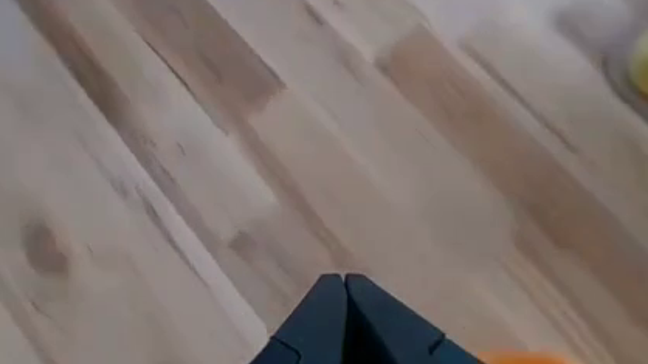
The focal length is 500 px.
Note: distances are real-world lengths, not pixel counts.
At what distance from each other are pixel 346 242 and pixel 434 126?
0.078 m

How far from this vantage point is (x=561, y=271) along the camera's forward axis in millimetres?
244

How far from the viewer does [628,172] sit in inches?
10.27

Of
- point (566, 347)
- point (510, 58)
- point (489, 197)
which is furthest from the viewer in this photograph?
point (510, 58)

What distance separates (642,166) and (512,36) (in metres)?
0.096

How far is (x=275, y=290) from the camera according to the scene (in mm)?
241

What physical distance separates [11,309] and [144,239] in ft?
0.241

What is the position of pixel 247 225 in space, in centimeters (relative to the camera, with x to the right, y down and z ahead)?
(-3.9, 2.2, 25.2)

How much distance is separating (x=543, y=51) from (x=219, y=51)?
17.9 centimetres

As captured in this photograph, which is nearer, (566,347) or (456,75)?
(566,347)

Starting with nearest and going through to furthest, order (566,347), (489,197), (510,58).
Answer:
(566,347) → (489,197) → (510,58)

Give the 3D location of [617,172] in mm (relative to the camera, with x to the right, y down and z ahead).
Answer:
(148, -4, 261)

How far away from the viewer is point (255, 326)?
23.5cm

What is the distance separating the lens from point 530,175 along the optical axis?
0.261m

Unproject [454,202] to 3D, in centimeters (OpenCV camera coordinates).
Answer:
(6.5, 1.1, 25.6)

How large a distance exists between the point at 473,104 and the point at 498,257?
0.083 m

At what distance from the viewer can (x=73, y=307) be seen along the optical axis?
0.781 feet

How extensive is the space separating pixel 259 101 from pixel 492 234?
0.139 m

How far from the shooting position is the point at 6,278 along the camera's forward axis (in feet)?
0.798

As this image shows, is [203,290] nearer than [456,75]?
Yes

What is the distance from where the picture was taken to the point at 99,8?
11.73 inches

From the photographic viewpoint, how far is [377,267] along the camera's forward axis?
24.5 centimetres

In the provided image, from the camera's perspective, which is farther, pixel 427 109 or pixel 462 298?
pixel 427 109
